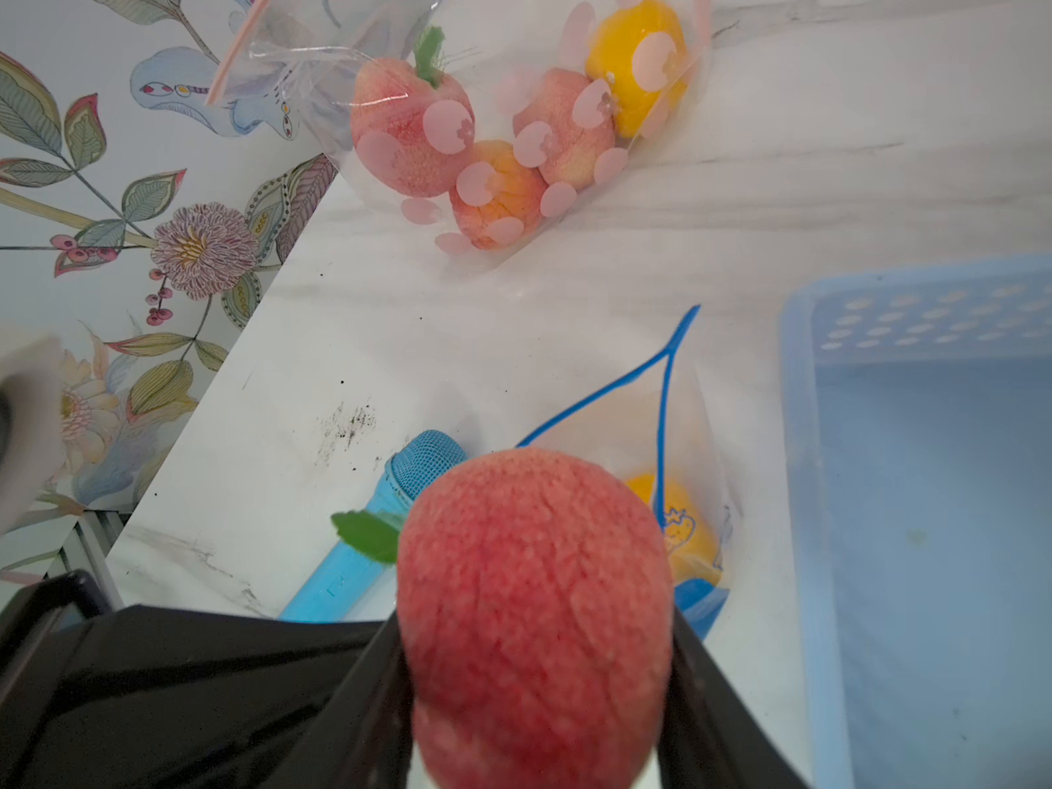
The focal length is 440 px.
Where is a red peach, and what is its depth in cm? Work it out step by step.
Pixel: (537, 603)
Endpoints: (398, 620), (672, 620)
Size in pixels = 672 - 398 = 274 px
Physical size ≈ 4.6 cm
Distance from the camera = focal length × physical size / size in pixels = 440 × 4.6 / 274 = 7.4 cm
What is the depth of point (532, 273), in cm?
31.5
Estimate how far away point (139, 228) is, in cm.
38.6
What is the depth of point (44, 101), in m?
0.313
